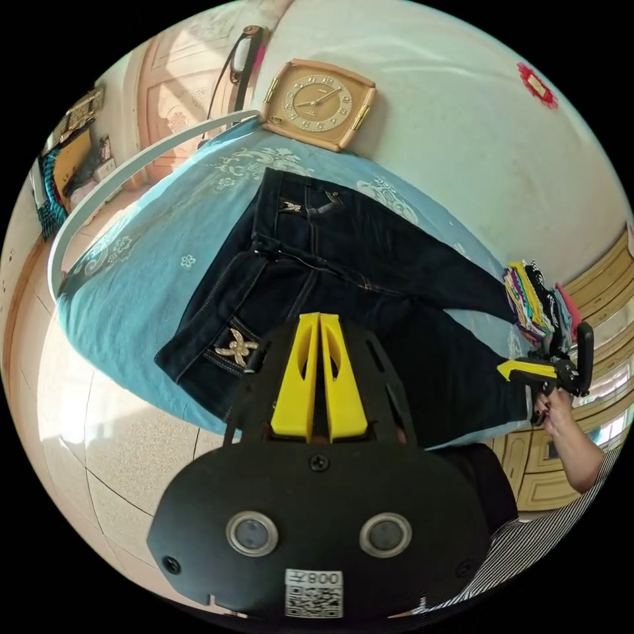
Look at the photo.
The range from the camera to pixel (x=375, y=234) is 558 mm.
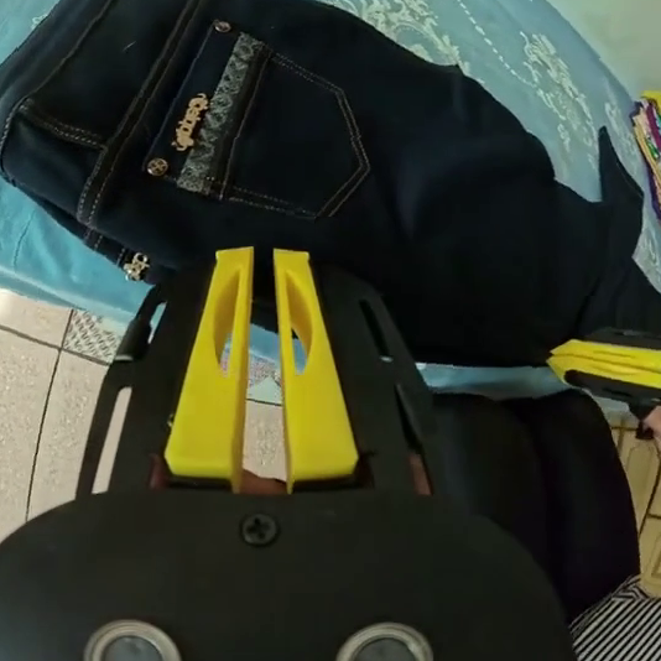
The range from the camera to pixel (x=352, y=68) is 361 mm.
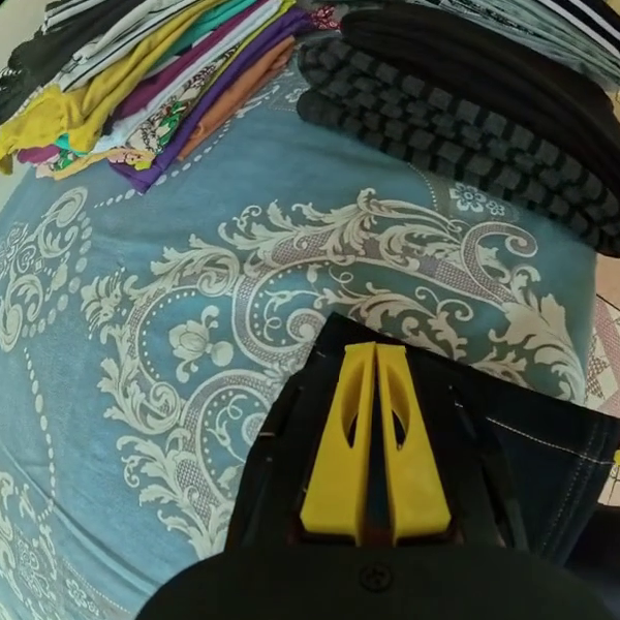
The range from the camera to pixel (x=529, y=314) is 278 mm.
